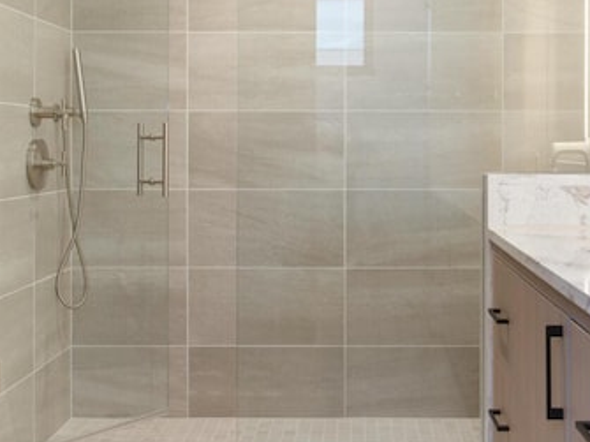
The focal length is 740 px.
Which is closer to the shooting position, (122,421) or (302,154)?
(302,154)

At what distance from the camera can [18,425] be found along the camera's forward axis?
2472mm

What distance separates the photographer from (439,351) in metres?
2.26

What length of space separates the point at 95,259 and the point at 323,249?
0.88 m

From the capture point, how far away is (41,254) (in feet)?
8.43

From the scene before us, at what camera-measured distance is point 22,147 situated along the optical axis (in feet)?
8.06

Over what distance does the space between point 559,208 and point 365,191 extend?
0.57 m

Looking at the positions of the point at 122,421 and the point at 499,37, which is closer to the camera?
the point at 499,37

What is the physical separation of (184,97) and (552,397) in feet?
6.47

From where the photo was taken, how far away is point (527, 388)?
1.62 m

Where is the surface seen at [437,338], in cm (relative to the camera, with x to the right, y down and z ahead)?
(44, 36, 227)

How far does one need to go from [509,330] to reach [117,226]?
1468mm

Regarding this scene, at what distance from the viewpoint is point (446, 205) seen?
87.8 inches

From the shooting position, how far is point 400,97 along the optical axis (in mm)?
2174

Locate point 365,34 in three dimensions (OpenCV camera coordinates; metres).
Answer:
(0.21, -0.56, 2.16)

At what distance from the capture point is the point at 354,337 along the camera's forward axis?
2.27 m

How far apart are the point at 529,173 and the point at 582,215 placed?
0.20 meters

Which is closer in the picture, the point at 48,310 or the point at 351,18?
the point at 351,18

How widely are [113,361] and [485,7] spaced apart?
5.74 feet

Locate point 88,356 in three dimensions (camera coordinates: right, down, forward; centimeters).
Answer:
(-70, 46, 269)

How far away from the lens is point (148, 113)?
9.06 ft
